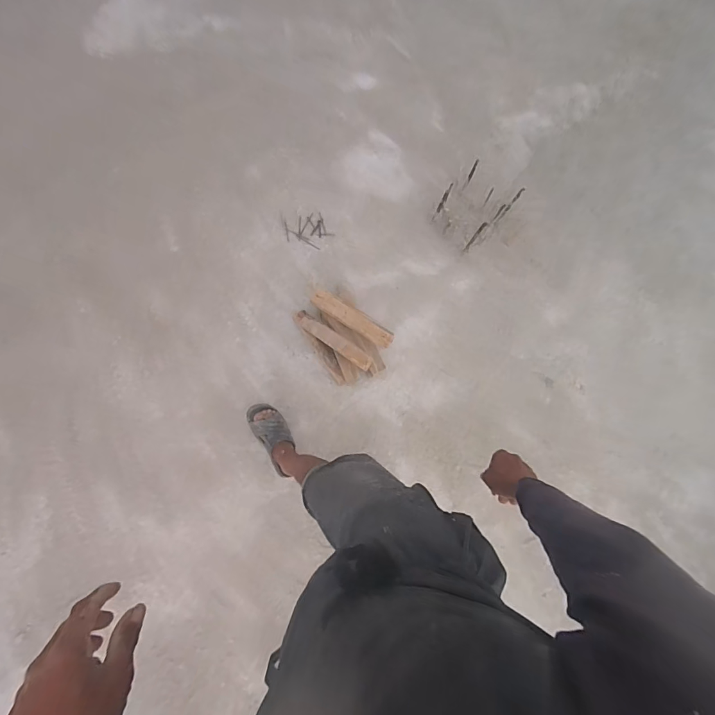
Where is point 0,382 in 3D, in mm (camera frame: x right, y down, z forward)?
(-1386, 96, 1551)

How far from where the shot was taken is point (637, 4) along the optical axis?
1811mm

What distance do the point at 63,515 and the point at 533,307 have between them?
6.380 ft

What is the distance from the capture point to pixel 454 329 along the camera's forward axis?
154.9 cm

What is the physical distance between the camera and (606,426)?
1522 mm

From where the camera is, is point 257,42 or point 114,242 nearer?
point 114,242

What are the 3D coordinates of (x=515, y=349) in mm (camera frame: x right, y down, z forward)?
(632, -32, 1604)

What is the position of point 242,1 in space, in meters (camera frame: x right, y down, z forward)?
(-0.567, -1.752, 1.968)

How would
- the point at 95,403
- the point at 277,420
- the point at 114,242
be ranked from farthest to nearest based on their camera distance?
the point at 114,242 → the point at 95,403 → the point at 277,420

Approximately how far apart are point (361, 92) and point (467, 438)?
1617 mm

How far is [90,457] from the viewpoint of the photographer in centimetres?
151.8

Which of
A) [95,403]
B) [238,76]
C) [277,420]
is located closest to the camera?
[277,420]

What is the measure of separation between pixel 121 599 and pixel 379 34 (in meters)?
2.561

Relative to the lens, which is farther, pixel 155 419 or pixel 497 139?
pixel 497 139

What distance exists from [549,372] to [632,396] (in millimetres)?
297

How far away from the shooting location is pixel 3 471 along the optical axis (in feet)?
5.058

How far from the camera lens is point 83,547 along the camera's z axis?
145.2cm

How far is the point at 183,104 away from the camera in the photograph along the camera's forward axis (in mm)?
1889

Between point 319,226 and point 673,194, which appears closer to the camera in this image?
point 319,226

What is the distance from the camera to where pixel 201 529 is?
4.785 ft

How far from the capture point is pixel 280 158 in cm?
178.8

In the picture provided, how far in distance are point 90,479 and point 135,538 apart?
282mm

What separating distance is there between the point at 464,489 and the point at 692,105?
6.825 feet
